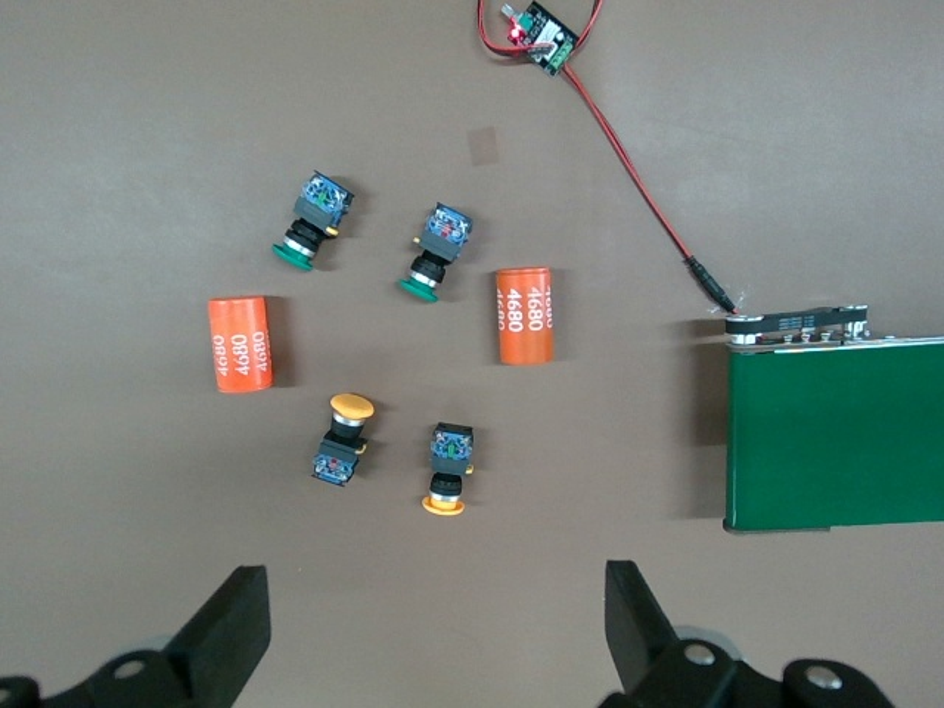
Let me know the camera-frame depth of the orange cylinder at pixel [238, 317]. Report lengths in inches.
It's 19.0 in away.
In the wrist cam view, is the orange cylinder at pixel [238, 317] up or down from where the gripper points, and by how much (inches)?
Moving 2.8 in up aligns it.
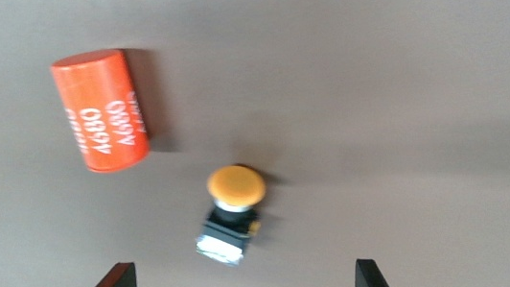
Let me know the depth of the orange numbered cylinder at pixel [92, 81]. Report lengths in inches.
It's 9.6 in away.
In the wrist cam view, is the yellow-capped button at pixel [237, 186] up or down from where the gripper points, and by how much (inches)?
Moving 0.5 in up aligns it.
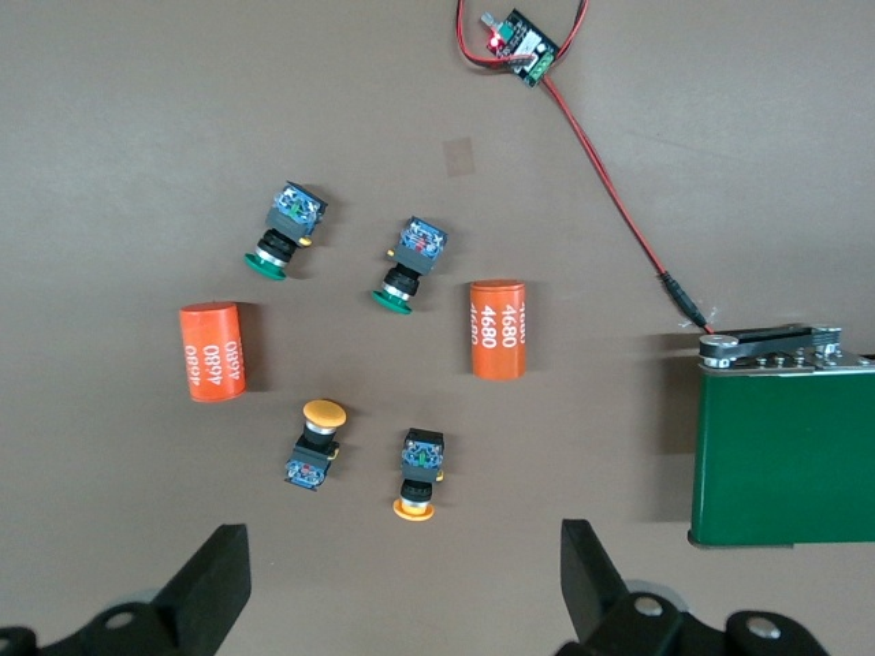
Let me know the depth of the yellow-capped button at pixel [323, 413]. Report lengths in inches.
It's 18.8 in away.
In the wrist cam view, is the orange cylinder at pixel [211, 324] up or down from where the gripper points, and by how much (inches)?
Moving 1.8 in up aligns it.
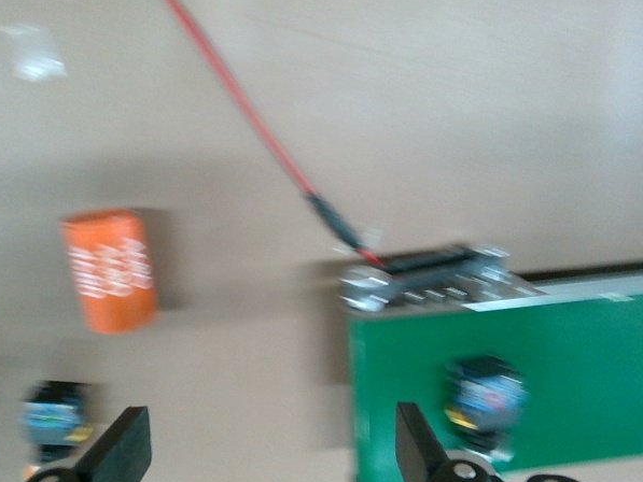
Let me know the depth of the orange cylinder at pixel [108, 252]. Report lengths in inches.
It's 10.6 in away.
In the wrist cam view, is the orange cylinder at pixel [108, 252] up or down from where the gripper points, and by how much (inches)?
Moving 2.2 in up aligns it.
